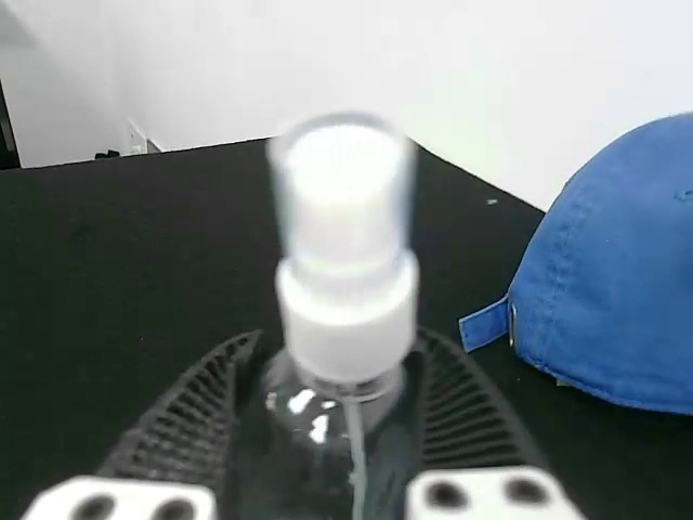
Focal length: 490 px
Prompt: Seen from the camera, which is farther off, pixel <528, 493> or pixel <653, 251>?
Response: pixel <653, 251>

Prompt: Which one is closer to the lens, pixel <153, 464> or pixel <592, 365>, in this image?
Response: pixel <153, 464>

Prompt: Report the point-to-point distance between pixel <653, 251> and pixel <153, 464>.
Response: 20.7 cm

Prompt: What depth would a depth sensor at the camera report for pixel <614, 208>?
Response: 21.6 cm

Prompt: Tell me the distance from the camera to pixel <685, 206>.
Response: 20.2 cm

Prompt: So how far away from us is pixel <640, 258> in this picture?
Response: 20.9 cm

